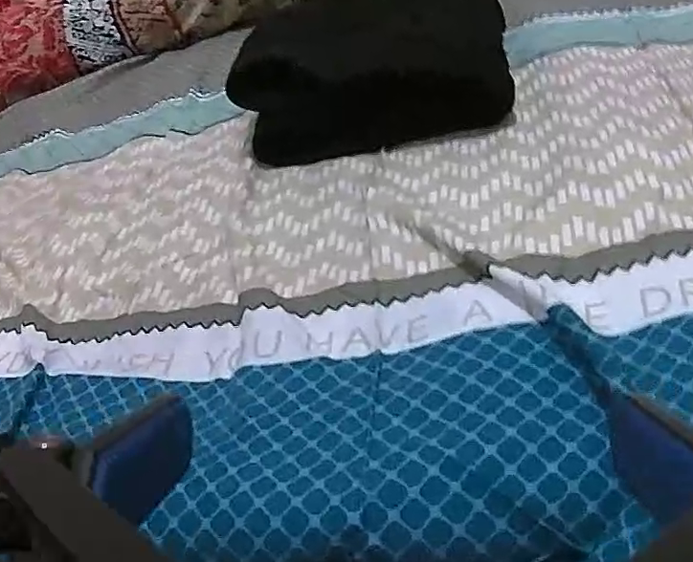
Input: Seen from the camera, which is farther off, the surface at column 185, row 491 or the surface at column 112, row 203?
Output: surface at column 112, row 203
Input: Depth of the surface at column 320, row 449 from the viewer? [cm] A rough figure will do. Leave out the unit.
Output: 29
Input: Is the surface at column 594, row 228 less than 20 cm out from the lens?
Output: no
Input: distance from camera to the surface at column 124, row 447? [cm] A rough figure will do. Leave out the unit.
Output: 11
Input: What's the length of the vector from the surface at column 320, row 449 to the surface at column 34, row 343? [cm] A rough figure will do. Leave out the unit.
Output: 22
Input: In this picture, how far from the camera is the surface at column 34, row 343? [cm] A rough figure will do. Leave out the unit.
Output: 42
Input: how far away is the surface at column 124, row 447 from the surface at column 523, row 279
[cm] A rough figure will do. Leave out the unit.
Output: 25
